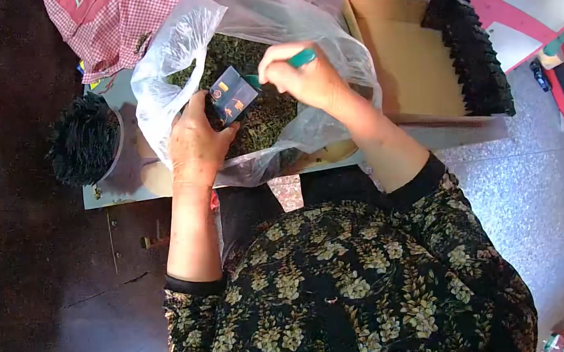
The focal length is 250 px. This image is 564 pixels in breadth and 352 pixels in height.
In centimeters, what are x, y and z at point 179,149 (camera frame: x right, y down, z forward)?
(-12.6, -3.3, 28.9)

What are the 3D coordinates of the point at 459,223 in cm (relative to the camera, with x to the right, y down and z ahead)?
(19.6, 5.0, 21.8)

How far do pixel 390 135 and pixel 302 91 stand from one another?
0.382 ft

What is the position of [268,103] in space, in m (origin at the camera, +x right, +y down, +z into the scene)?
(-0.021, -0.114, 0.382)

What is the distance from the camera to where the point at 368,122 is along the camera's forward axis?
10.68 inches

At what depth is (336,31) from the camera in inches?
13.08

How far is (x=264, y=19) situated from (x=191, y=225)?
341mm

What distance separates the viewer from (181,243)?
11.16 inches

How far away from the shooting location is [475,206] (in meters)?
1.015

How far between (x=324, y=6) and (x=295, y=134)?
0.992 feet

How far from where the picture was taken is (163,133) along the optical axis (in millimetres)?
308

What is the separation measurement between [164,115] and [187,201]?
0.123 meters

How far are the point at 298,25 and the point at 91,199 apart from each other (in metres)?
0.578

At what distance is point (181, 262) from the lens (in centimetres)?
28.4

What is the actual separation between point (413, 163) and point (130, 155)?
0.529 metres

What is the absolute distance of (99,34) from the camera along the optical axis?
0.392 meters

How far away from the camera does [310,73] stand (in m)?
0.243

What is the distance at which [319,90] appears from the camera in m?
0.251
